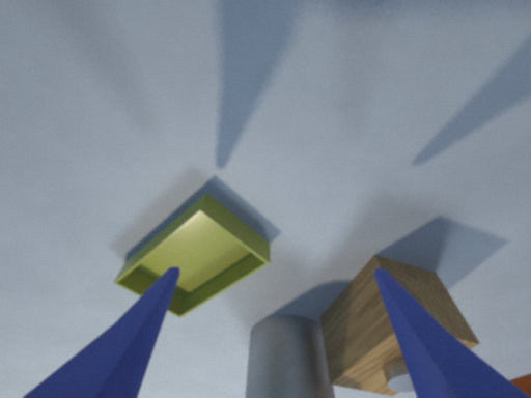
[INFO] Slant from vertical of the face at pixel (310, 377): 1°
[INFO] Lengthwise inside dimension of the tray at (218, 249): 9.9 cm
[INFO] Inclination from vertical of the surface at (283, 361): 1°
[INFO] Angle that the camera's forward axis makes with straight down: 35°
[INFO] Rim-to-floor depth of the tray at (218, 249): 1.7 cm
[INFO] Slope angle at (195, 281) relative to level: 0°
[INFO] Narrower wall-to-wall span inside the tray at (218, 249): 5.9 cm
